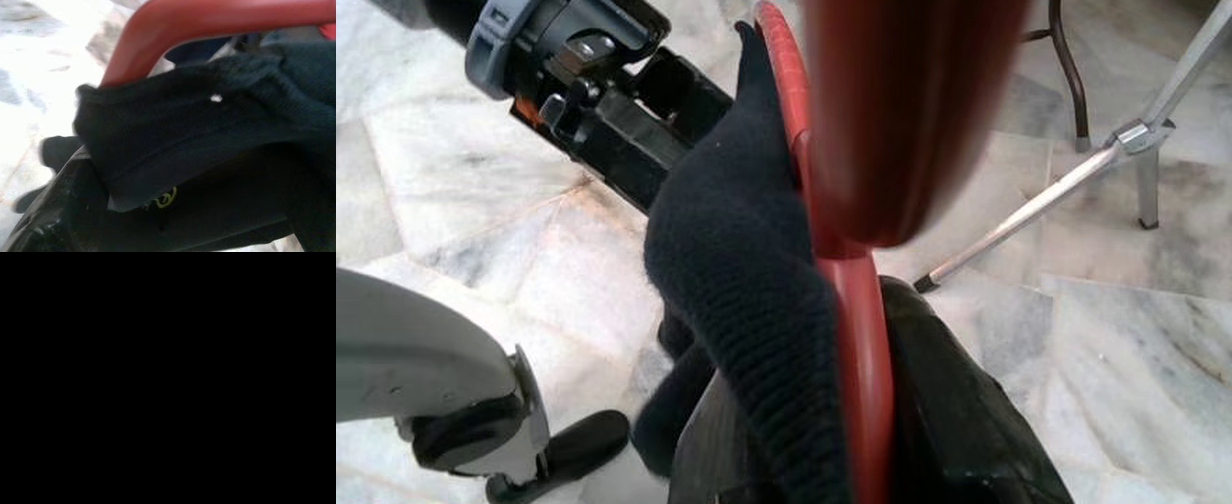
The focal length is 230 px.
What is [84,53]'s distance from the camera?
0.92m

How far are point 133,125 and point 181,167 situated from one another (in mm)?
20

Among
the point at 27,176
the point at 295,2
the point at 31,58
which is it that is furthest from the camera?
the point at 31,58

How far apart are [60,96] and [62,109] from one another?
0.05 m

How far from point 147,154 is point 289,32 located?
0.05m

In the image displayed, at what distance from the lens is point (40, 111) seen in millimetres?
742

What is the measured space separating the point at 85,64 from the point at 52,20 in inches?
8.70

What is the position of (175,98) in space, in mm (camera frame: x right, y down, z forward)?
(2, -7, 61)

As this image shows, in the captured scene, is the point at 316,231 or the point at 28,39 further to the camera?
the point at 28,39

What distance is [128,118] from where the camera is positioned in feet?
0.21

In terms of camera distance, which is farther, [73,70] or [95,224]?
[73,70]

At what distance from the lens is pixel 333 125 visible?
0.06 metres

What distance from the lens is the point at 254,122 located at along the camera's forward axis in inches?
2.42

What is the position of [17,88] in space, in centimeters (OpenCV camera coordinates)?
(-48.6, -12.2, 73.8)

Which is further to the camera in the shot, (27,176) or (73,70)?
(73,70)

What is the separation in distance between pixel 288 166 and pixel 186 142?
34 millimetres

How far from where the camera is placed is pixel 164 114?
0.205 feet

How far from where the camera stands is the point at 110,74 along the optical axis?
0.07 metres

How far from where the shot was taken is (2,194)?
23.43 inches

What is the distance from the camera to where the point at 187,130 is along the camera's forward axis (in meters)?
0.06

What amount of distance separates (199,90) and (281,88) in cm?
2.1

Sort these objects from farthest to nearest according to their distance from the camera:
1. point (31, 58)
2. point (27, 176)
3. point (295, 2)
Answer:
point (31, 58), point (27, 176), point (295, 2)

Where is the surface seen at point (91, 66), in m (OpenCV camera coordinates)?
(-0.307, -0.238, 0.913)
